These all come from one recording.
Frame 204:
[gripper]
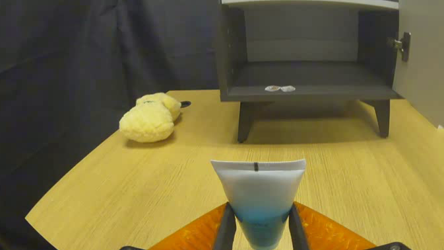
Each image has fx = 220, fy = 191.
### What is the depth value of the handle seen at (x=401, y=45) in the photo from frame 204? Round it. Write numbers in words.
Twenty-four centimetres

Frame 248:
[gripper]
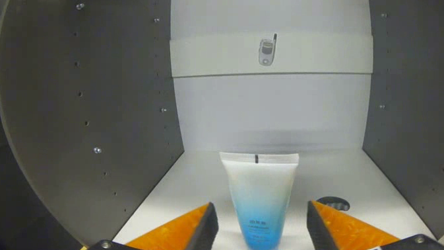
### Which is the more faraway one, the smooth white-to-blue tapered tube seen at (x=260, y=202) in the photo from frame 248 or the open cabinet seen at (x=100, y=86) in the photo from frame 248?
The open cabinet

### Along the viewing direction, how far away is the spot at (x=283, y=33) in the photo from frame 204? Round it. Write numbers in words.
Fifty-one centimetres

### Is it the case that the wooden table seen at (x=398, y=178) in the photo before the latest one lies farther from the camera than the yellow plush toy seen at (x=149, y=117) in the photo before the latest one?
No

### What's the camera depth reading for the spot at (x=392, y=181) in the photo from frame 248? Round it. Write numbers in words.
Twenty-two centimetres

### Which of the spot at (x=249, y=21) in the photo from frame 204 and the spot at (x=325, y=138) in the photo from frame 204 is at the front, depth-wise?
The spot at (x=325, y=138) in the photo from frame 204

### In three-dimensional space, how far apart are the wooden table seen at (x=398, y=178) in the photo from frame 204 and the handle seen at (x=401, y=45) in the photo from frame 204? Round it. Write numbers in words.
Twenty-six centimetres

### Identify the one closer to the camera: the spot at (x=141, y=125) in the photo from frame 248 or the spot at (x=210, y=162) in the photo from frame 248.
The spot at (x=141, y=125) in the photo from frame 248

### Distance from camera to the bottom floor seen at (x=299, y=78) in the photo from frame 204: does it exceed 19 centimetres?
Yes

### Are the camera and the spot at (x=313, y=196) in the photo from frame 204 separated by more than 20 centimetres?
Yes

